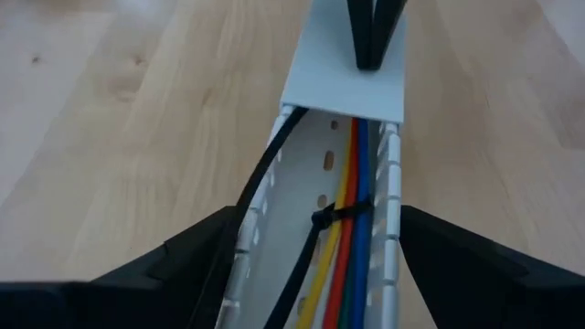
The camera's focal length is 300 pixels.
- Estimate the left/right move needed to align the gripper with the ziptie near [341, 216]. Roughly is fine.
- right by 11 mm
- Along the gripper's forward direction, how far do the fingertips have left to the ziptie near [341, 216]? Roughly is fine.
- ~21 mm
- gap between jaw tips and the channel near [315, 175]? Roughly is fine.
- ~47 mm
